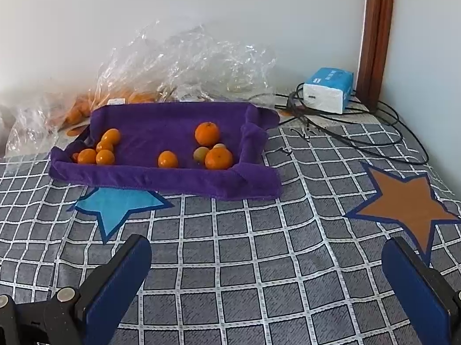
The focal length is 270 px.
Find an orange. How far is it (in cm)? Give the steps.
Position in the image: (218, 159)
Opposite edges: (205, 158), (233, 158)
Size in the image = 233 - 205 = 28 px
True size ~ 4.1 cm
Depth = focal length * true size / size in the image = 270 * 4.1 / 28 = 39.5 cm
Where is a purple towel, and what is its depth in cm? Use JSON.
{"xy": [150, 129], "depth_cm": 49.4}
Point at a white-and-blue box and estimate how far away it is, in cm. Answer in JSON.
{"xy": [328, 89], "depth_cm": 53.9}
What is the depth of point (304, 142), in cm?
47.0
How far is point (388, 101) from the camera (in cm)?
64.8
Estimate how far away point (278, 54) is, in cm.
64.2
